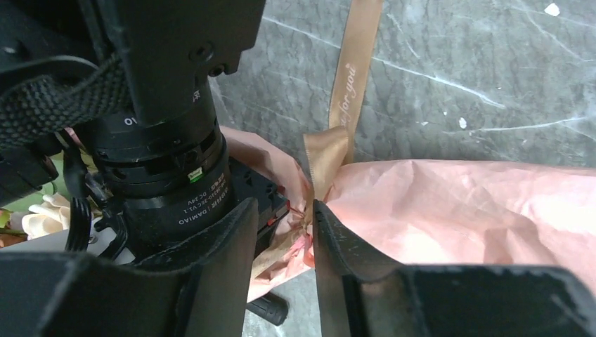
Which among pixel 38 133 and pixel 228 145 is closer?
pixel 38 133

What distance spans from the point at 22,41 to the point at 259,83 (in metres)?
0.212

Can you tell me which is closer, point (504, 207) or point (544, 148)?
point (504, 207)

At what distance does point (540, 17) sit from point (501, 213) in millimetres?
175

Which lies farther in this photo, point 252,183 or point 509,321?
point 252,183

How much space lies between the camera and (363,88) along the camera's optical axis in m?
0.254

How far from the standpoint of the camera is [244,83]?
0.910ft

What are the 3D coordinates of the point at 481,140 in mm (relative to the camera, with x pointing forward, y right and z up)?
(237, 146, 24)

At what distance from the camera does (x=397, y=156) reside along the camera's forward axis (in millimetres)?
249

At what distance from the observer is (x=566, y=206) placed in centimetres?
14.5

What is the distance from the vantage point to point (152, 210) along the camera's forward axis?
0.133 m

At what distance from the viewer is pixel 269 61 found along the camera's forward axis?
0.273 m

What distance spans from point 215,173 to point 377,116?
0.523 ft

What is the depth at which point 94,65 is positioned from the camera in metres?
0.075

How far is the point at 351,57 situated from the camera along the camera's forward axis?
0.846 ft

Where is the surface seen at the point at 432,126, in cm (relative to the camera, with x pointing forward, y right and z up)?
(24.5, 11.0, 3.5)

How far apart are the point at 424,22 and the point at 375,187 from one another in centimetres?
15.4
